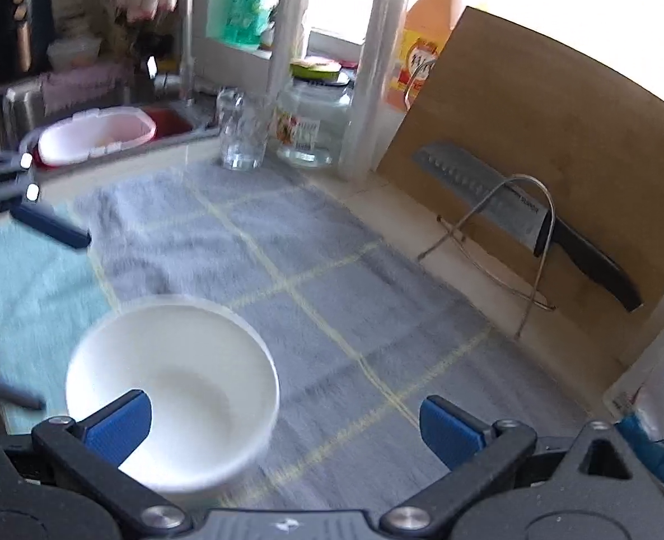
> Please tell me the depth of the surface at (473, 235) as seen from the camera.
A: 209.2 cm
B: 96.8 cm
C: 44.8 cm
C: 44.8 cm
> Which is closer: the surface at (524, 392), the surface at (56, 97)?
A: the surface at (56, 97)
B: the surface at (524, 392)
B: the surface at (524, 392)
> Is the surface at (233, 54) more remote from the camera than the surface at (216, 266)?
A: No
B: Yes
B: Yes
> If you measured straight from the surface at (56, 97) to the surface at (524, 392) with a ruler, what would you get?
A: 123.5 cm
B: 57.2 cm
A: 123.5 cm
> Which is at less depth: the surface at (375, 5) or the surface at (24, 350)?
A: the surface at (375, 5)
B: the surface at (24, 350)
B: the surface at (24, 350)
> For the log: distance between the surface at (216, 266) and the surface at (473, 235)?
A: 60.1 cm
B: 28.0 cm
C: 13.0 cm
B: 28.0 cm
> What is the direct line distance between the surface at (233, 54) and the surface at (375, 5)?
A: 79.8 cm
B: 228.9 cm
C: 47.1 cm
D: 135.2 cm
C: 47.1 cm
